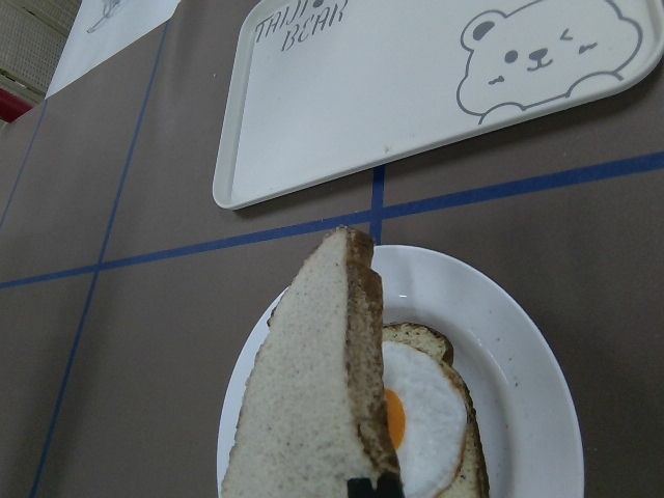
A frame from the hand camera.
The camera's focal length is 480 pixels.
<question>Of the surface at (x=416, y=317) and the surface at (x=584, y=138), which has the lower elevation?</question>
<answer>the surface at (x=584, y=138)</answer>
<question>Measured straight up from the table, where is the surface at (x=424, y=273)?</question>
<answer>3.2cm</answer>
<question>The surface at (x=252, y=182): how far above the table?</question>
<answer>0.0cm</answer>
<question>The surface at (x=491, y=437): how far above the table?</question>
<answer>1.6cm</answer>
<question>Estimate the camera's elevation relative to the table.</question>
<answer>27.0cm</answer>
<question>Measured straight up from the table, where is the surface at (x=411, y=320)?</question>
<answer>2.1cm</answer>
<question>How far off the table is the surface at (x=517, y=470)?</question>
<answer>1.9cm</answer>
